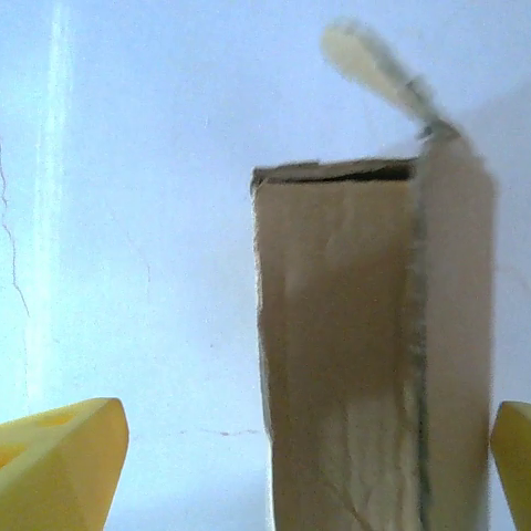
Operator: how much to move the arm left or right and up or down so it lines up with the box at (352, 354)
Give it in m. Answer in JSON. Count right and down as positive.
Robot: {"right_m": 0.008, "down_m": -0.015}
